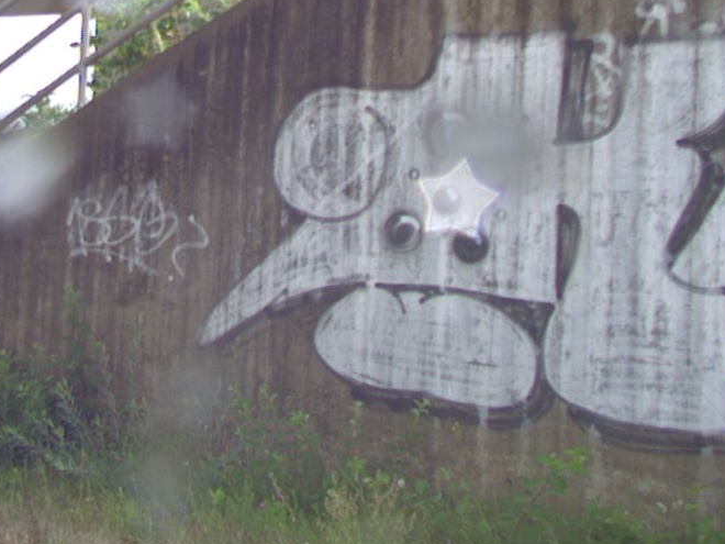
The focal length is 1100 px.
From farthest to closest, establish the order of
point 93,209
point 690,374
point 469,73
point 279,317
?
point 93,209 → point 279,317 → point 469,73 → point 690,374

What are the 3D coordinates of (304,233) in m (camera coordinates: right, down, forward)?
(-0.33, -0.21, 6.20)

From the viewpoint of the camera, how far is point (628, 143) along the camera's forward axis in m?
5.54

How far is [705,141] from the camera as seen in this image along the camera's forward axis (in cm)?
539

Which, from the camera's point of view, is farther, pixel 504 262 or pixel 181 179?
pixel 181 179

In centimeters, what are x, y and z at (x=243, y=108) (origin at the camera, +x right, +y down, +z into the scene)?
(-68, -92, 637)

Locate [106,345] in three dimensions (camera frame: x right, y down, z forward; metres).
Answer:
(-1.55, 0.45, 6.61)

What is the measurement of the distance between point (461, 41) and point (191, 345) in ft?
7.38

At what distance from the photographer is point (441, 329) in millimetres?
5921

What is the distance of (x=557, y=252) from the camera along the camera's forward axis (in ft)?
18.5

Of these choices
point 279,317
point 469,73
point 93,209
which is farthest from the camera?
point 93,209

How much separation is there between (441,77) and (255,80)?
107 centimetres

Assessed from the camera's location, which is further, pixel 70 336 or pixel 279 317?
pixel 70 336

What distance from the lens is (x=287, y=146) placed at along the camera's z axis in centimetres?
626

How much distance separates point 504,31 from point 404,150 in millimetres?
767

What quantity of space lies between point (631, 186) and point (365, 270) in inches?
54.2

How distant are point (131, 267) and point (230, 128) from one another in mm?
1036

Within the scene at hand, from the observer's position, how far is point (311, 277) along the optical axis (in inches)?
244

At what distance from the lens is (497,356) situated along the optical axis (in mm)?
5776

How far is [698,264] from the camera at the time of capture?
17.7 feet

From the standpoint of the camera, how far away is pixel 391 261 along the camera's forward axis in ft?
19.8

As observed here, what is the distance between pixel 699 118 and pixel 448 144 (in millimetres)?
1147
